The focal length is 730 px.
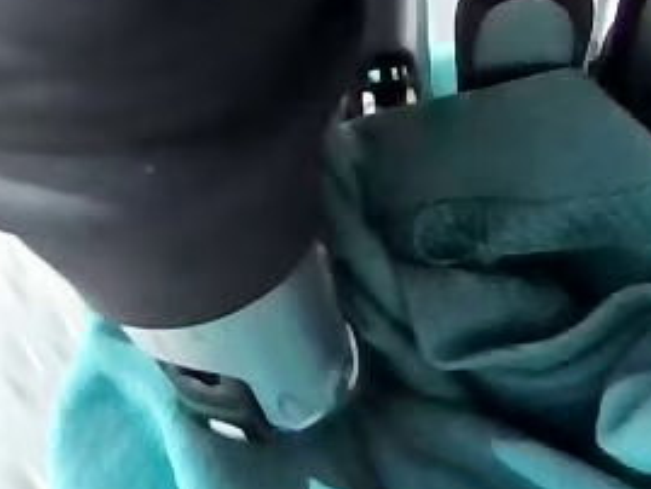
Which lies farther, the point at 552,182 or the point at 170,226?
the point at 552,182

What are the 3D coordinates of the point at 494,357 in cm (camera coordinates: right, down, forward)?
(2.2, 1.5, 9.4)

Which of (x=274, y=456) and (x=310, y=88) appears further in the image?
(x=274, y=456)

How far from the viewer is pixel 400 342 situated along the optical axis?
103mm

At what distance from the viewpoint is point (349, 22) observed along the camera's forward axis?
6.6 centimetres

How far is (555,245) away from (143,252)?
5.2 centimetres

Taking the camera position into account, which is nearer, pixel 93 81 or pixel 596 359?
pixel 93 81

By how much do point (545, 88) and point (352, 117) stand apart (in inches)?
1.11

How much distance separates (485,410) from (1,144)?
66 millimetres

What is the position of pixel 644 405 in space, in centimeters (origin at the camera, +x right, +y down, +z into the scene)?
(3.8, 1.9, 8.5)

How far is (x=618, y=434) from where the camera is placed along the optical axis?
0.084 m

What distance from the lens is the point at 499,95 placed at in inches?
3.84

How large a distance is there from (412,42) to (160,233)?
51 mm

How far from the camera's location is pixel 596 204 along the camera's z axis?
0.094 meters

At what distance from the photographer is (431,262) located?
0.325 feet

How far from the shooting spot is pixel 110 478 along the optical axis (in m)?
0.103

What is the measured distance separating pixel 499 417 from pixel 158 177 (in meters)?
0.055

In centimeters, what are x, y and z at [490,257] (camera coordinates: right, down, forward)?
(2.2, 0.2, 9.6)

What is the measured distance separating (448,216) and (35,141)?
0.173 feet

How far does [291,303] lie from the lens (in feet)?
0.291

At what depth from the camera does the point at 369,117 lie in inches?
3.94
